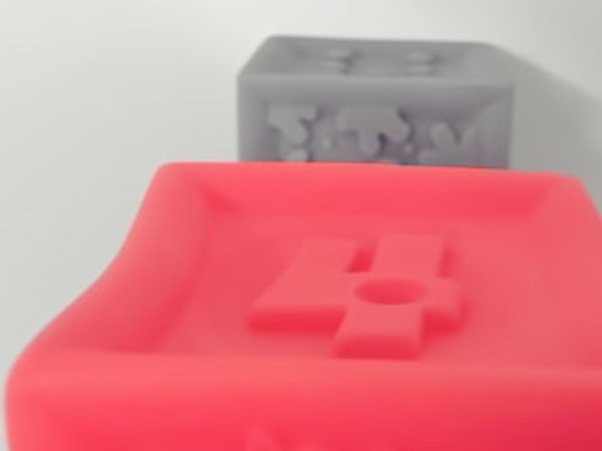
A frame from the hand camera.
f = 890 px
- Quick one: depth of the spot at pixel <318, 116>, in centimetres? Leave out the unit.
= 17.6
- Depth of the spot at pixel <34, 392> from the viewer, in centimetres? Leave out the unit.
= 7.1
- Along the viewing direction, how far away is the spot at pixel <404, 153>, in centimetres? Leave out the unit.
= 17.6
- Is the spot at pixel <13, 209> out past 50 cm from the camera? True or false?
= False.
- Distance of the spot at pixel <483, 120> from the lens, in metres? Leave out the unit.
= 0.172
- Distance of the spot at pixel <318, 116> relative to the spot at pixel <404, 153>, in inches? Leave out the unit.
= 0.7
